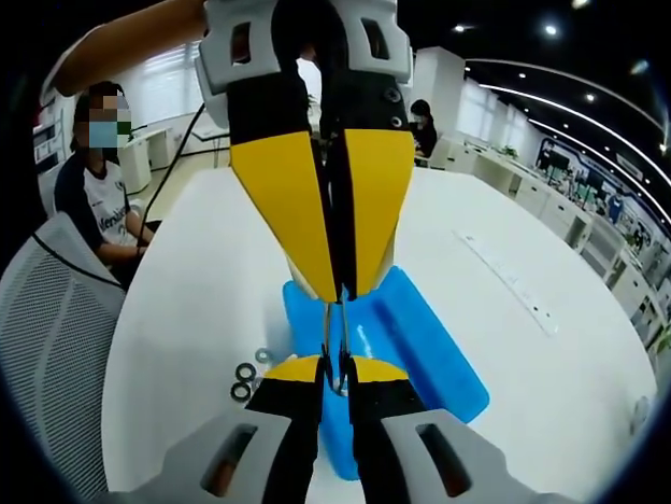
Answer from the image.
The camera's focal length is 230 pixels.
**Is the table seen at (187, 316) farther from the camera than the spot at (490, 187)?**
No.

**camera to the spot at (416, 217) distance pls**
45.0cm.

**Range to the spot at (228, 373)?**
16.7cm.

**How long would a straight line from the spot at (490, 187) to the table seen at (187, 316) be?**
111.4cm.

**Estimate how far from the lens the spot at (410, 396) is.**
6.6cm.

